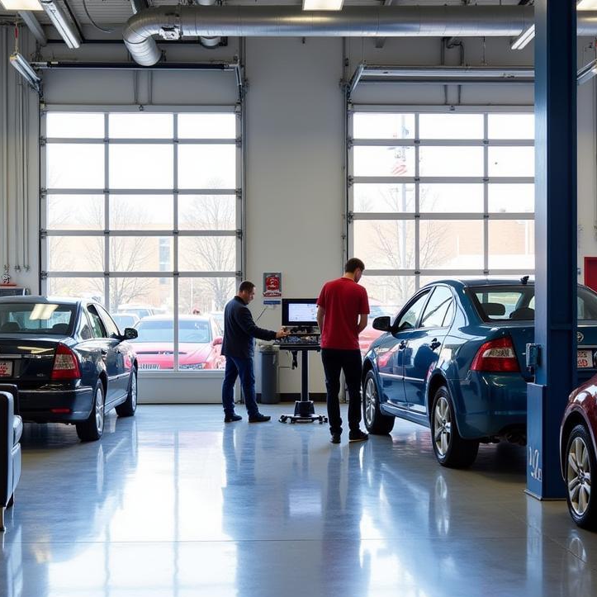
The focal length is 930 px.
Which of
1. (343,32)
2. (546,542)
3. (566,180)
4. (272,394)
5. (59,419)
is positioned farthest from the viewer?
(272,394)

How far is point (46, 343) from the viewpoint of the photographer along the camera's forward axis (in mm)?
8573

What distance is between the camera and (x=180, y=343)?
49.4 feet

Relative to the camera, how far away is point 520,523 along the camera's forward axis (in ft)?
18.6

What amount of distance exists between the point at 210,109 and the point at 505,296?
8.55 metres

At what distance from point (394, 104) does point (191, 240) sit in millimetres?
3993

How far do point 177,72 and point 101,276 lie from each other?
3519 millimetres

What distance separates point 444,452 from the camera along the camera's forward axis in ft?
25.6

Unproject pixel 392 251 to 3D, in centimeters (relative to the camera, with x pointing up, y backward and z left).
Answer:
(77, -1532, -154)

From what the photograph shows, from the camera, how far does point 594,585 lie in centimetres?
431

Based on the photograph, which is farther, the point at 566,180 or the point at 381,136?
the point at 381,136

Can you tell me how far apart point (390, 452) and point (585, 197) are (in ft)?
27.6

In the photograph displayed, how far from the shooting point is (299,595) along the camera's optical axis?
4126mm

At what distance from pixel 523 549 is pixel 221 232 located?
1065 cm

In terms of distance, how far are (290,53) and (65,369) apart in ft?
27.4

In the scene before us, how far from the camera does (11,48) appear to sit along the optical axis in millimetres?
14858

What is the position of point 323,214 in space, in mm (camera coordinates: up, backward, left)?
(1355, -15071, -397)

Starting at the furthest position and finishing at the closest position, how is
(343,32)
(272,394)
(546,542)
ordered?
(272,394) → (343,32) → (546,542)

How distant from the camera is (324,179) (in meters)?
15.1

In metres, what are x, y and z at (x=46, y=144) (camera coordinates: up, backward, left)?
(2.49, -15.00, 4.06)

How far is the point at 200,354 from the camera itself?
15.1 metres

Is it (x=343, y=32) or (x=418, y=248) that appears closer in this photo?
(x=343, y=32)
